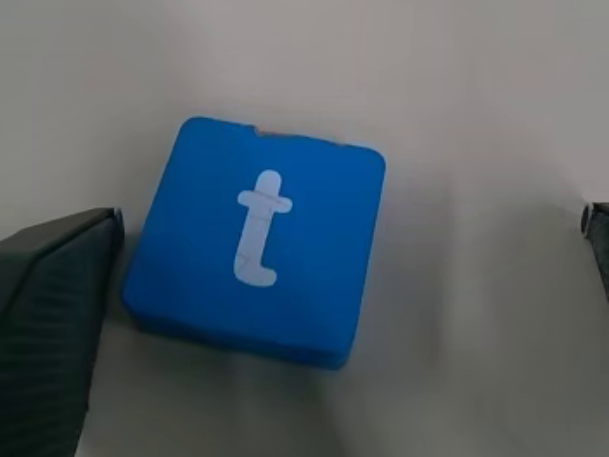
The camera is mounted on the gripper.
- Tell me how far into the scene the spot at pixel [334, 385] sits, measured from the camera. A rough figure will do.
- The estimated depth of the spot at pixel [334, 385] from the camera is 10 cm.
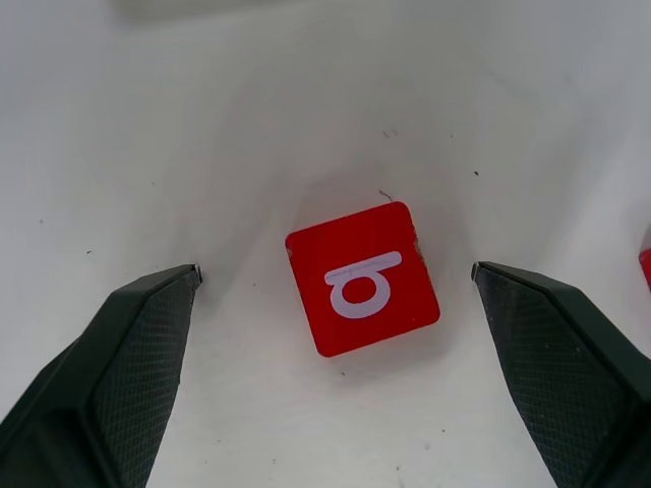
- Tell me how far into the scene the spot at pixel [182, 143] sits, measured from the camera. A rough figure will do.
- The estimated depth of the spot at pixel [182, 143] from the camera is 11 cm.
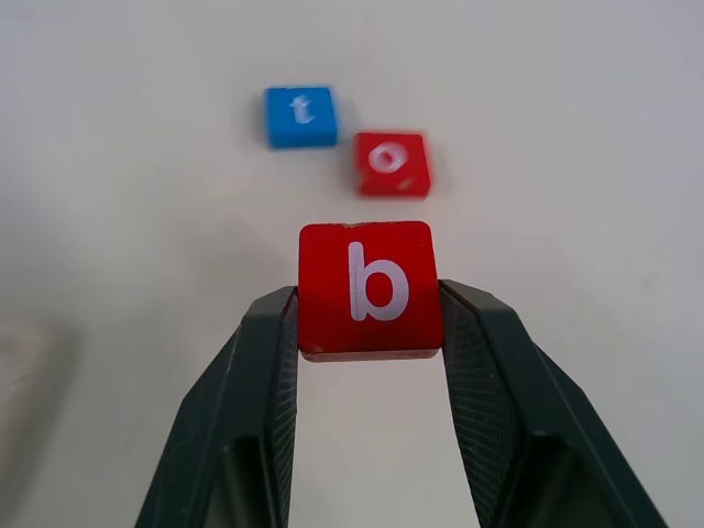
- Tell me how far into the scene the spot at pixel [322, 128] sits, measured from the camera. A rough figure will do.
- The estimated depth of the spot at pixel [322, 128] from the camera is 18 cm.
